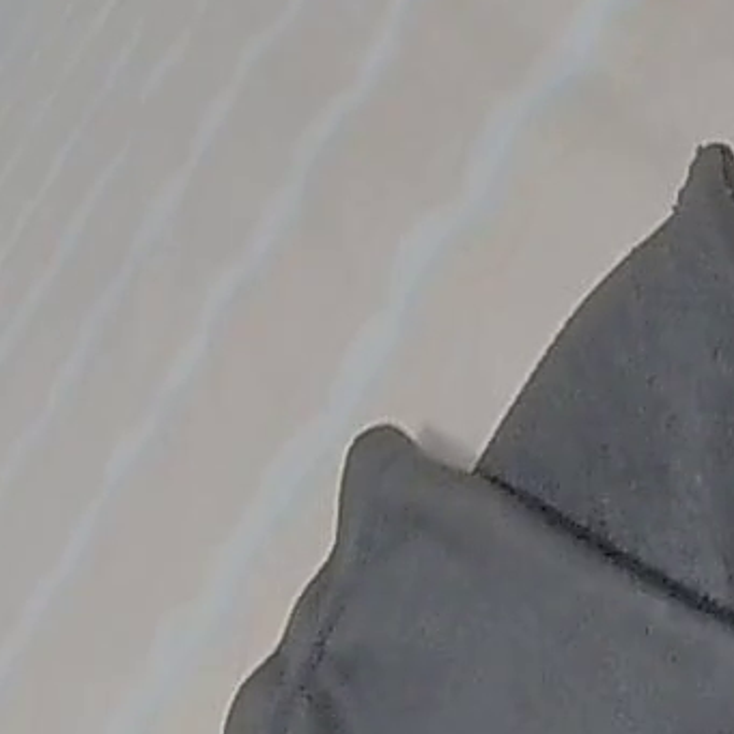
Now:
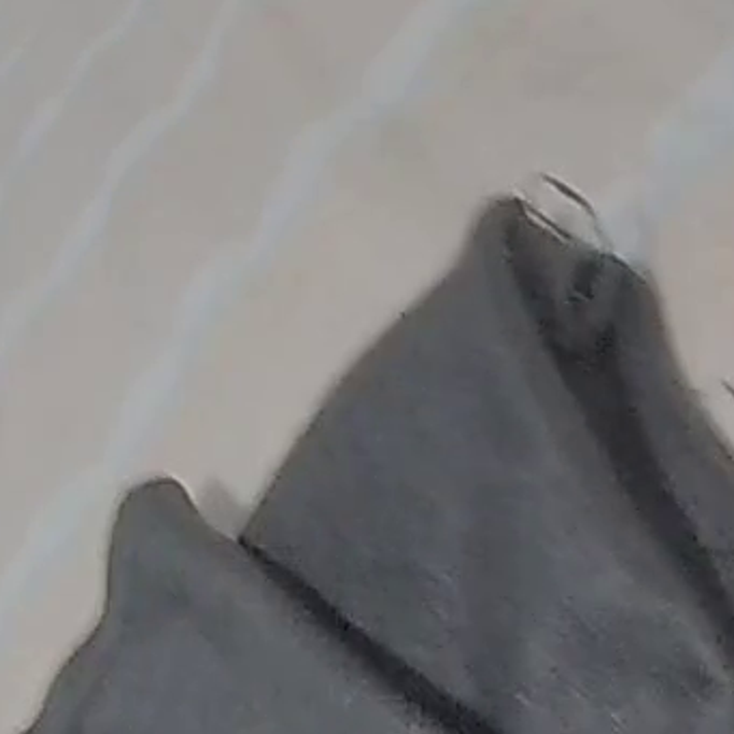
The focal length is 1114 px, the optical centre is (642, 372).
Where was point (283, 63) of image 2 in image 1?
[464, 43]
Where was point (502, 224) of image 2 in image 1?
[717, 167]
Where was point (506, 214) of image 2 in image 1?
[718, 158]
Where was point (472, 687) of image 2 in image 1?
[719, 566]
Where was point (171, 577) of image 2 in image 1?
[409, 506]
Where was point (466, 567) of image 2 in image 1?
[718, 456]
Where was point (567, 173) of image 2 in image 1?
out of view
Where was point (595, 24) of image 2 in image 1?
out of view
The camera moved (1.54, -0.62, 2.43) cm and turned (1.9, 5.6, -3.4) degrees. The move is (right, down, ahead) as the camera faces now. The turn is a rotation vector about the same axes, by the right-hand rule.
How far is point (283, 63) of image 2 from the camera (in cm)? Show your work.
Same point in image 1: (464, 43)
Lens distortion: too large to triangulate
Depth by eye ≈ 23.6 cm
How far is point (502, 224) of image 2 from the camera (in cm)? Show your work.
Same point in image 1: (717, 167)
Lens distortion: small
Without the rotation = (717, 167) rotated by (-1.9, -5.6, 3.4) degrees = (619, 207)
Disparity in x = 619 - 502 = 117 px
Pixels from centre = 619 - 642 = -23 px
Depth = (focal length × move right - pixels from centre × move ahead) / disparity = (1114 × 1.54 - (-23) × 2.43) / 117 = (1715.56 - (-55.89)) / 117 = 1771.45 / 117 = 15.1 cm
